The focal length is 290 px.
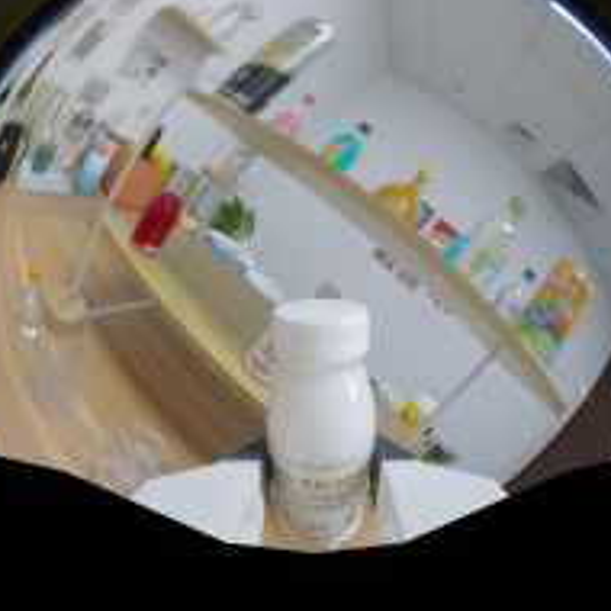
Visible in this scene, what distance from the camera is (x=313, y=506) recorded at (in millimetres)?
94

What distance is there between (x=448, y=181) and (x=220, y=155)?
1.59 m

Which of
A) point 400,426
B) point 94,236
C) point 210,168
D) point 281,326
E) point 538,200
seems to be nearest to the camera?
point 281,326

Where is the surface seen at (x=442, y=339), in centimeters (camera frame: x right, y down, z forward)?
(100.4, 25.4, 189.3)

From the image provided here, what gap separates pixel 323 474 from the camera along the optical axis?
0.291 ft

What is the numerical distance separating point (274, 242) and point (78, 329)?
79.84 inches

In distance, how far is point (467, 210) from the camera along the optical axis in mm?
1738

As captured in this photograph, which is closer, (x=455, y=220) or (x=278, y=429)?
(x=278, y=429)

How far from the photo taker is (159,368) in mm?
362

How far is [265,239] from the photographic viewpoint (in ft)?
7.01

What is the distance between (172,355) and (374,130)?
7.069ft

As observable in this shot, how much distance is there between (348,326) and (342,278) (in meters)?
1.97

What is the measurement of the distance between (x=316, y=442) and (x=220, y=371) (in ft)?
0.49

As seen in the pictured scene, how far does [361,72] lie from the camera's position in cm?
153.5

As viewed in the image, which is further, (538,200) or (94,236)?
(538,200)

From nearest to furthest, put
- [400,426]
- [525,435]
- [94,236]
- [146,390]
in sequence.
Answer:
1. [94,236]
2. [146,390]
3. [400,426]
4. [525,435]

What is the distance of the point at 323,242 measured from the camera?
6.660 feet

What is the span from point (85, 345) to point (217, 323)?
0.685ft

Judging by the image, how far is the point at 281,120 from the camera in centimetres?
30.4

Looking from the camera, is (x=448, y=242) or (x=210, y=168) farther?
(x=448, y=242)

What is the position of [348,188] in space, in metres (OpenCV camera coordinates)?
(0.029, -0.079, 0.175)

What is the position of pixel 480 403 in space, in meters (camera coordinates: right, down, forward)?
(1.415, 0.809, 1.861)

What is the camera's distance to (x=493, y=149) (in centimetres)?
160.3
